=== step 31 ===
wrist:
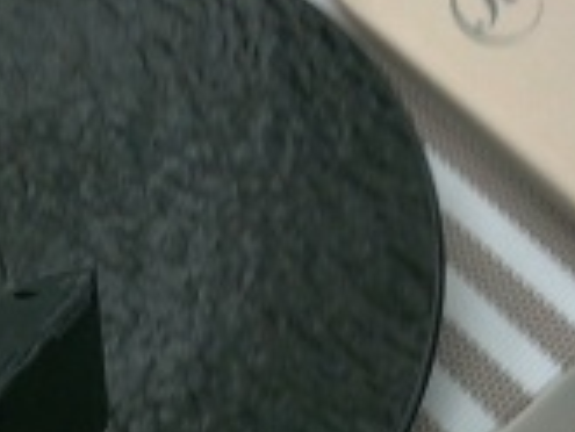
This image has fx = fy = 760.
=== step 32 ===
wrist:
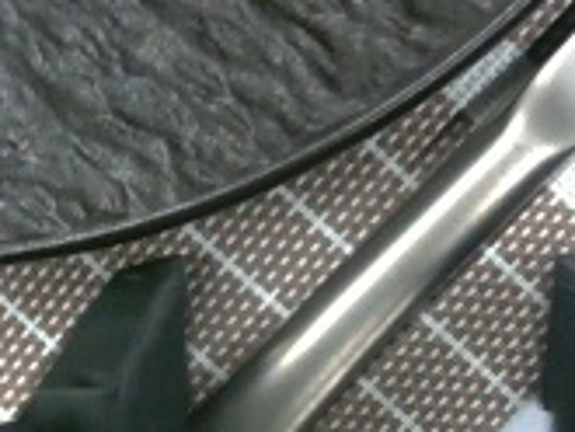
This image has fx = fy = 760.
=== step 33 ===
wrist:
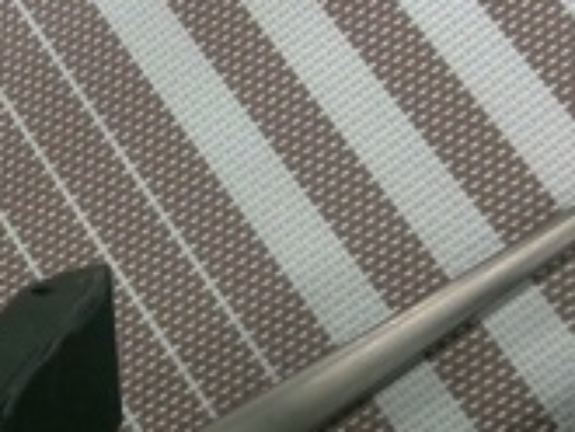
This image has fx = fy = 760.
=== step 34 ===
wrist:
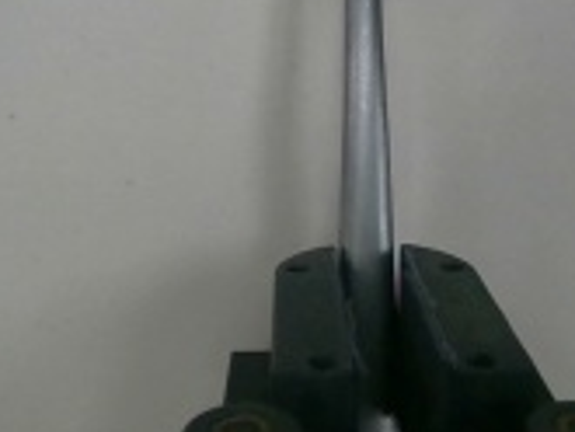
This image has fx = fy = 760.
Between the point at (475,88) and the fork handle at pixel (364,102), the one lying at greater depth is the point at (475,88).
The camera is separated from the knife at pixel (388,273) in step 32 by 4.1 in.
